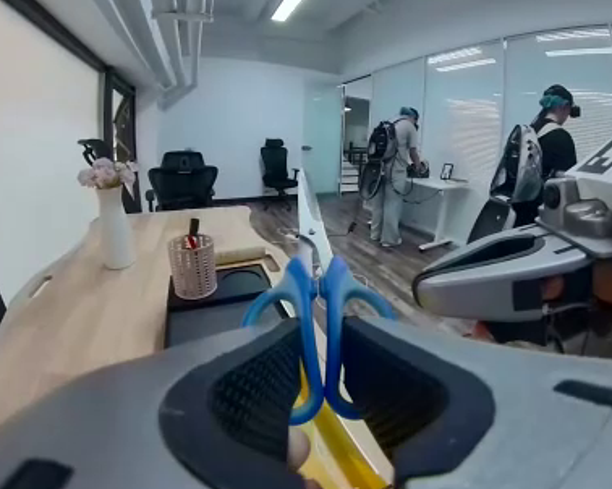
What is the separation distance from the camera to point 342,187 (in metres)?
4.900

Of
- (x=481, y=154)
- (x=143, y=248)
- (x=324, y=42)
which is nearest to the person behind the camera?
(x=143, y=248)

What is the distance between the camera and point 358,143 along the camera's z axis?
4.467m

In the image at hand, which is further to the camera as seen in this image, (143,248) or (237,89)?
(237,89)

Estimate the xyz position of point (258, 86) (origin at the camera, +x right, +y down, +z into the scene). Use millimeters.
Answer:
(-843, -2644, 3571)

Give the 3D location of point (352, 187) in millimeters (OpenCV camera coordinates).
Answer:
(975, -1201, 4993)

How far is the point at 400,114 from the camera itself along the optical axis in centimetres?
230.7

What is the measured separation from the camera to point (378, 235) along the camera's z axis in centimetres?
285.7

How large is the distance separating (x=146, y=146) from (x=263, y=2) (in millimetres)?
2781

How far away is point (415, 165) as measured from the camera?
94.34 inches

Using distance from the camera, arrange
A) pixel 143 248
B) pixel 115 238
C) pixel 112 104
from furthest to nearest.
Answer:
pixel 112 104
pixel 143 248
pixel 115 238

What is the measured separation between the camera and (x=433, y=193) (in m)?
2.791

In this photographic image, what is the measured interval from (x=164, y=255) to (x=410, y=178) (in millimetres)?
2468

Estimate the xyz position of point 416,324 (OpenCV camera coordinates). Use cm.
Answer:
(74.9, 56.9, 159.3)

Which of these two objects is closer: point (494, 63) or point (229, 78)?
point (494, 63)

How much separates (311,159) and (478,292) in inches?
182.98

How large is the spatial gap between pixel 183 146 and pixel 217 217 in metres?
3.135

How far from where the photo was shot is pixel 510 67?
1.618 metres

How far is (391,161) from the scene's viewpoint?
230.8 cm

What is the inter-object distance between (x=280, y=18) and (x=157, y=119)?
2.154 m

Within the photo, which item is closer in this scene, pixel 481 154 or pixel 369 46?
pixel 481 154

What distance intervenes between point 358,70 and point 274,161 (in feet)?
7.434

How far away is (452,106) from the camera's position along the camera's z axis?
2384mm
